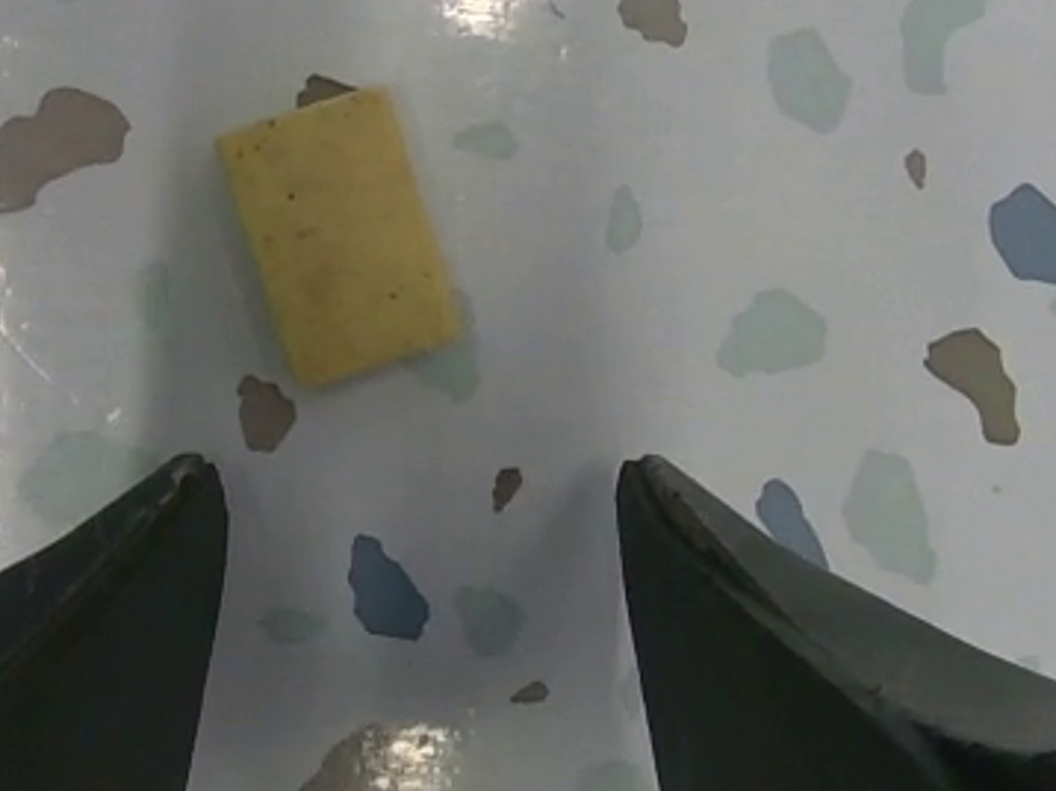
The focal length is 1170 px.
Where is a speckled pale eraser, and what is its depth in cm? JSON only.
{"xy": [322, 178], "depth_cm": 14.1}
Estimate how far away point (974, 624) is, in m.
0.168
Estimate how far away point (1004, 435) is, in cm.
16.6
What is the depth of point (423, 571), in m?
0.158
